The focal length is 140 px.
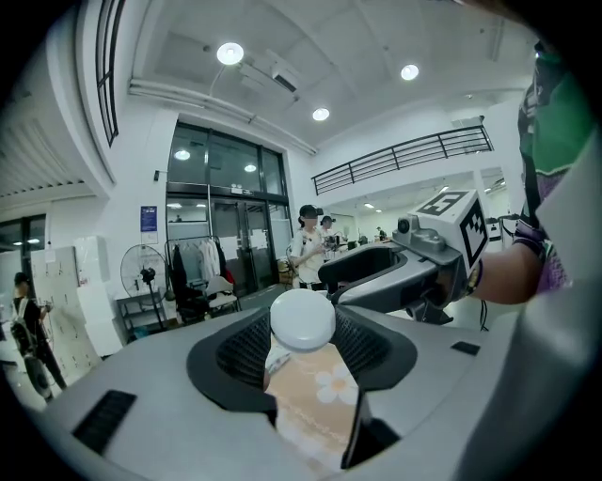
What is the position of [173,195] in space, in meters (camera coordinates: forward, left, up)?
(2.347, 2.696, 0.912)

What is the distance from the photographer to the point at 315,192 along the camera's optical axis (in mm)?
5772

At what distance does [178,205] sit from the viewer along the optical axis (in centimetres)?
244.1

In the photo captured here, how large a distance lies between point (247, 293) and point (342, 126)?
256.27 inches

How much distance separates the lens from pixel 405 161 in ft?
11.387

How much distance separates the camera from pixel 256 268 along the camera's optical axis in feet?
12.351

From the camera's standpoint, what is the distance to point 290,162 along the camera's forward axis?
4784 mm

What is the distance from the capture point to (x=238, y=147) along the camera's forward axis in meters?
3.689

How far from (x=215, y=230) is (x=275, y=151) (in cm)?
362.3

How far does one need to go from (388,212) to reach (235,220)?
6586mm

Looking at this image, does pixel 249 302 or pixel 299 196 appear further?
pixel 299 196

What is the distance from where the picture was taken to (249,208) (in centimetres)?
382.0

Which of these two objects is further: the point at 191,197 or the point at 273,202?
the point at 273,202

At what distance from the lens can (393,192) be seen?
4.327 meters

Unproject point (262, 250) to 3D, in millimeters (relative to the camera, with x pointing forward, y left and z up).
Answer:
(4009, 1106, -329)

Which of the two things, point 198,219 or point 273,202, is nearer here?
point 198,219

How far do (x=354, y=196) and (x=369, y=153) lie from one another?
161.9 centimetres
